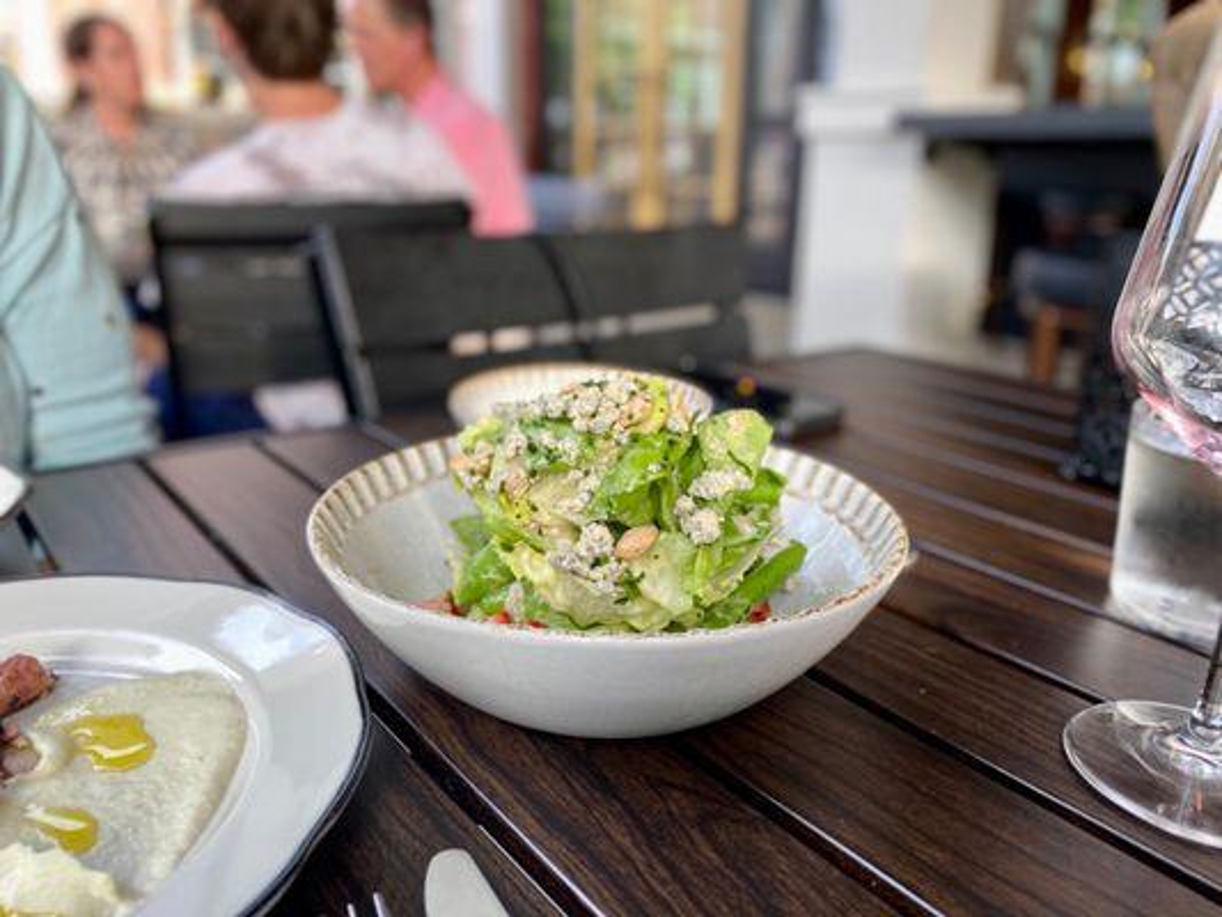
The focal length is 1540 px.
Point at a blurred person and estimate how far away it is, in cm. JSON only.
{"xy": [115, 140], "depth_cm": 418.1}
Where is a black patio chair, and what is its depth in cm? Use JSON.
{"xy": [257, 290], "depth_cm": 244.5}
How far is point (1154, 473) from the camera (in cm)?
121.2
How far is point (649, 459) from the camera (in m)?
0.941
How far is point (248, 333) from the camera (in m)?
2.470
